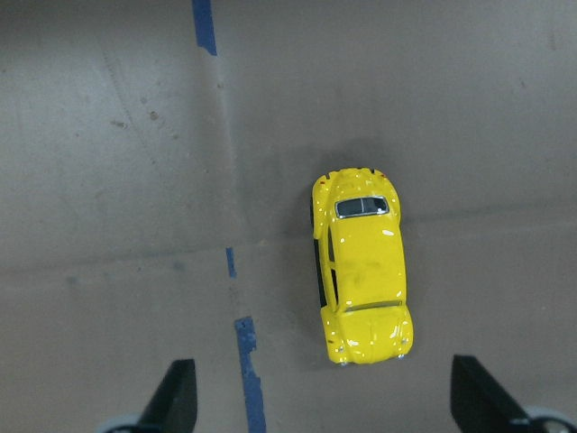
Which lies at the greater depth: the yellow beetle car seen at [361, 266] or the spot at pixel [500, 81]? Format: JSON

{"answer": "spot at pixel [500, 81]"}

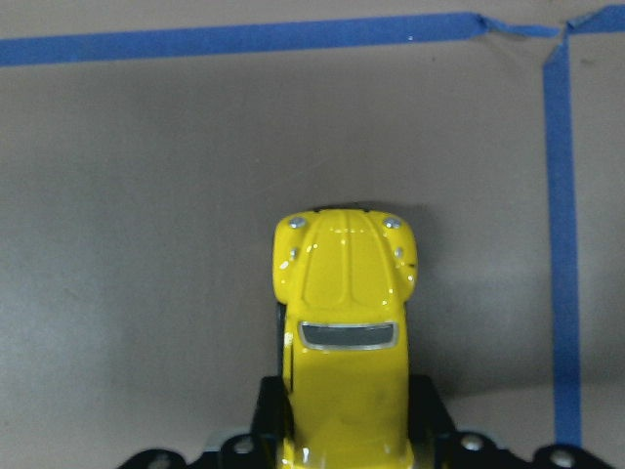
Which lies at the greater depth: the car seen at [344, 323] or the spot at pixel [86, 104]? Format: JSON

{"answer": "spot at pixel [86, 104]"}

